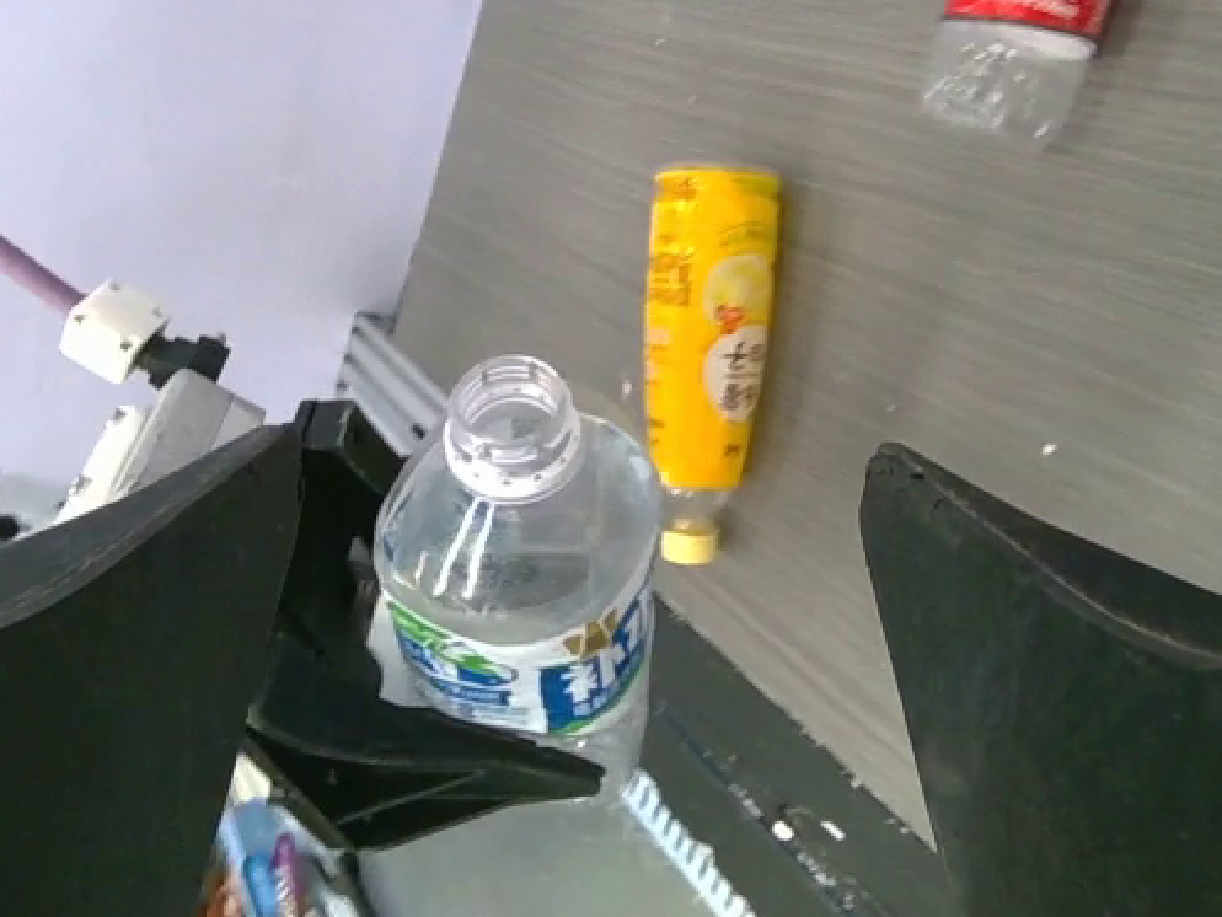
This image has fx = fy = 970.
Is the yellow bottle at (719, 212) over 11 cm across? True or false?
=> False
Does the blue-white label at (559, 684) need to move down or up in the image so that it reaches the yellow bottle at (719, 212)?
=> Up
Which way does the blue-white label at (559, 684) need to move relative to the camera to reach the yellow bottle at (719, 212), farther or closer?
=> Farther
